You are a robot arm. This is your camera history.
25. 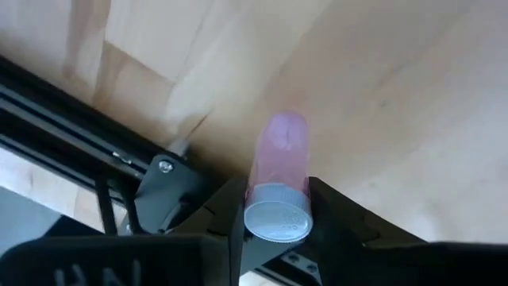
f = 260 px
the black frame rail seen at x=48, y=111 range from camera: 175 millimetres
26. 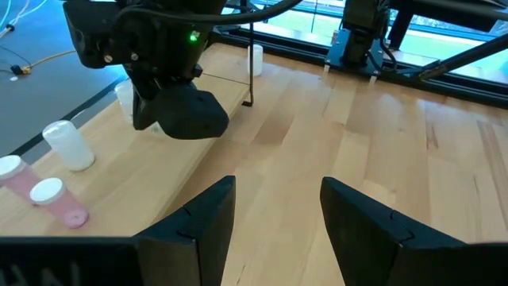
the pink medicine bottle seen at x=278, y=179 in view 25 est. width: 23 millimetres
